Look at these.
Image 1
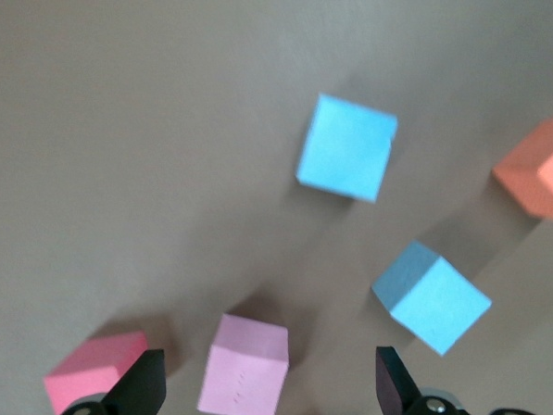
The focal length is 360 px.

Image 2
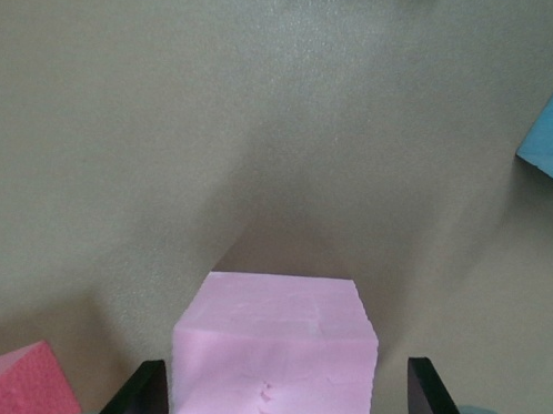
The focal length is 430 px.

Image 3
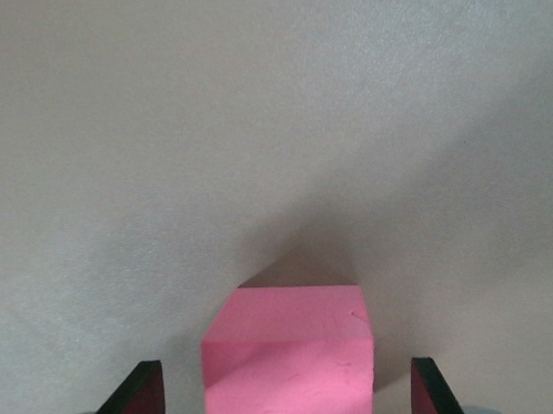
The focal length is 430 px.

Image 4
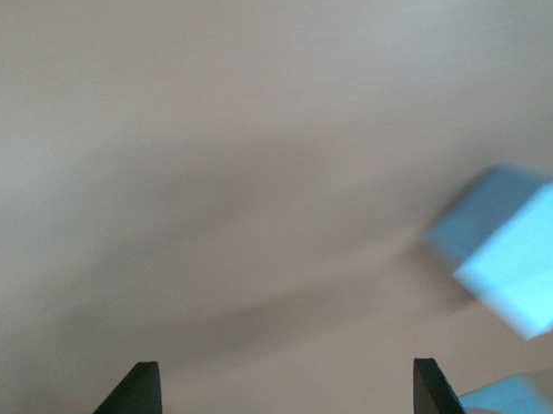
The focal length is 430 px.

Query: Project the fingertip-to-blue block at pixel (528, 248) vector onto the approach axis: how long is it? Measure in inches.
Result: 1.9
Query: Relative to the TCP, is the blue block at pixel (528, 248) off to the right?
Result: yes
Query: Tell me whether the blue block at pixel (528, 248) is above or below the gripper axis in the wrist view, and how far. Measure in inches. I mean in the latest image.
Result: up: 1.4
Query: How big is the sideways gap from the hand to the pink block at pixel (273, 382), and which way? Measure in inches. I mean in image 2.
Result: left: 0.1
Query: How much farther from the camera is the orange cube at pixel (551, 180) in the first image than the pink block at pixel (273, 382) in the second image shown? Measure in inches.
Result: 5.3
